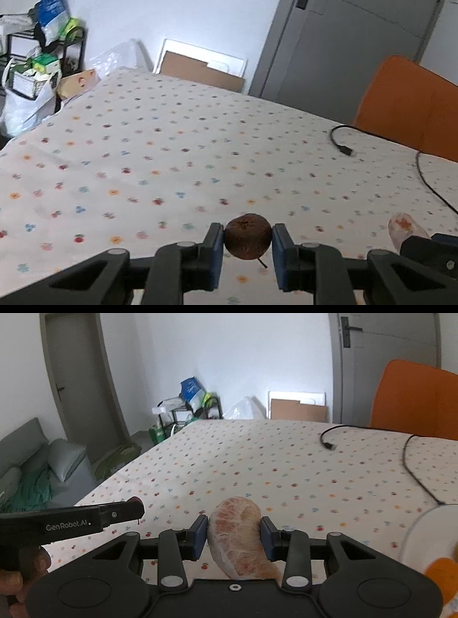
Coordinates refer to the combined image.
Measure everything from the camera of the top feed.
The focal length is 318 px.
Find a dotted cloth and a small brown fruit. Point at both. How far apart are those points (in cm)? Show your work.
Dotted cloth: at (168, 161), depth ≈ 29.2 cm
Small brown fruit: at (247, 237), depth ≈ 13.8 cm
Offset in the image plane ≈ 8.3 cm
Depth offset = 29.2 − 13.8 = 15.4 cm
Distance = √(offset in the image plane² + depth offset²) = √(8.3² + 15.4²) = 17.5 cm
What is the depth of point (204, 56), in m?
1.626
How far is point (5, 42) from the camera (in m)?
1.447
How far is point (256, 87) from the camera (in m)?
1.715
